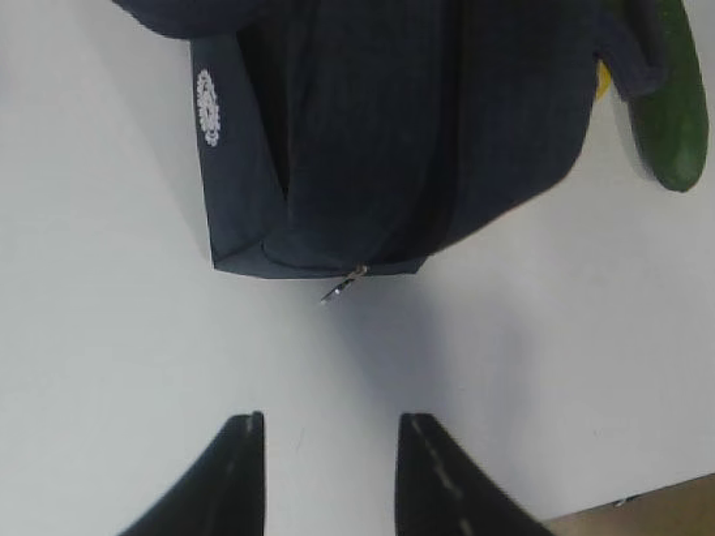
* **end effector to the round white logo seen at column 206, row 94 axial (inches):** 8.7
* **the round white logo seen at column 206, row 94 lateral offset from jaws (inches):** left 2.3
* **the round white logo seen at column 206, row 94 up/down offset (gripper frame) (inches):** up 2.1
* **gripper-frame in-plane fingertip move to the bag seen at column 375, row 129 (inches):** right 0.5, then up 2.0
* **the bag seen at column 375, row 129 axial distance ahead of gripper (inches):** 4.2
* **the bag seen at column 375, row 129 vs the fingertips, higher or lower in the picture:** higher
